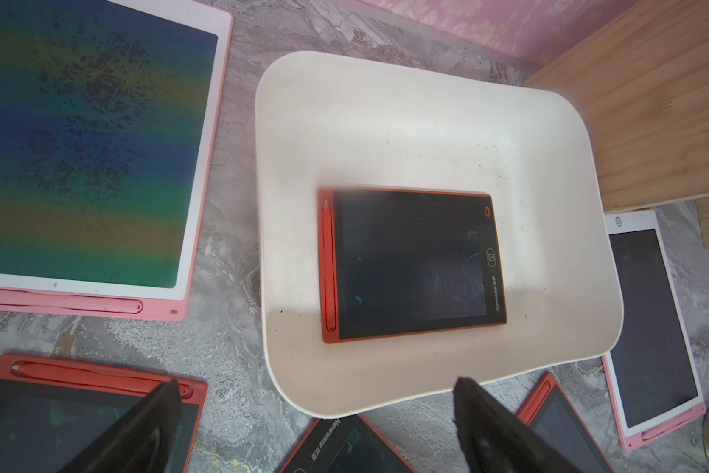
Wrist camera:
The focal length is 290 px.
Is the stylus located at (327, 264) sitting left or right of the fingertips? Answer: From what I can see, right.
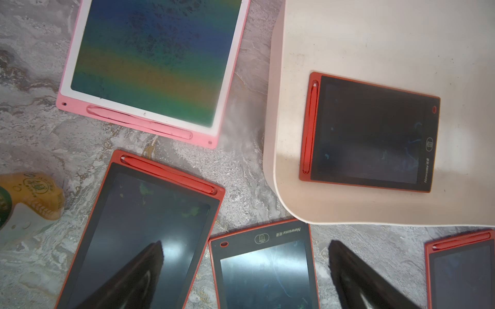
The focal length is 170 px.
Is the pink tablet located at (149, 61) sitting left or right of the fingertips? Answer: From what I can see, left.
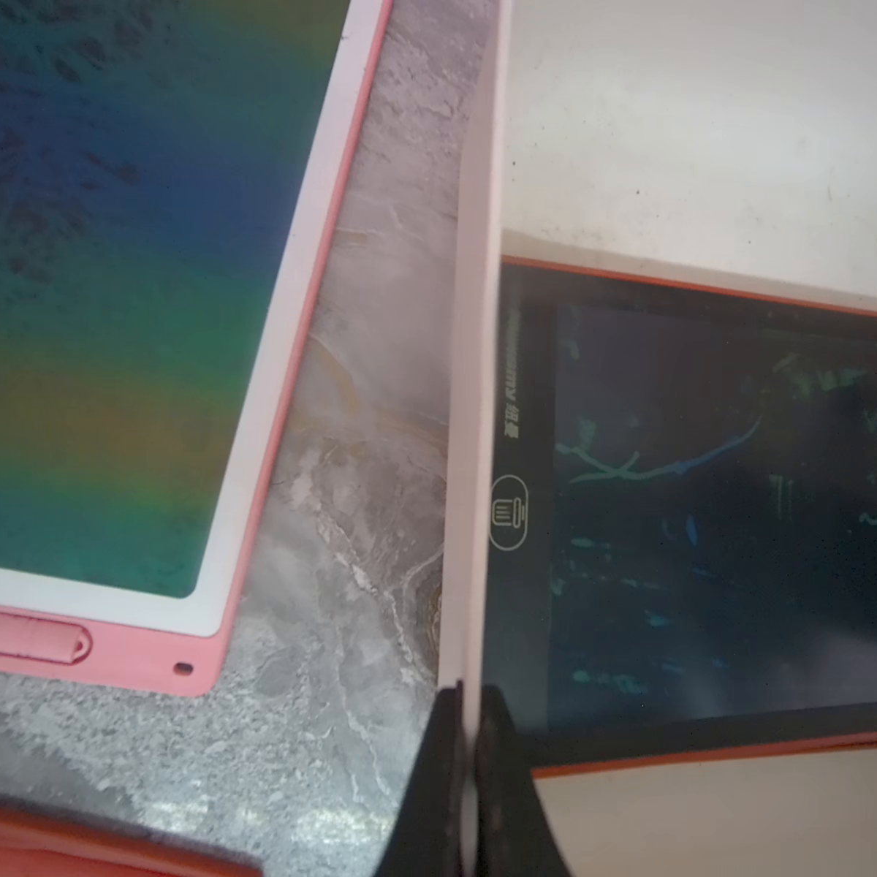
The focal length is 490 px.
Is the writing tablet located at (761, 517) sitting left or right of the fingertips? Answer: From what I can see, right.
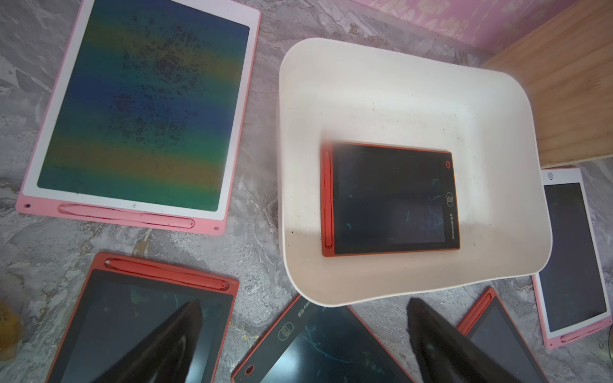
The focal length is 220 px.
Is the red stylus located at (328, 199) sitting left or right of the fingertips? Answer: From what I can see, right.
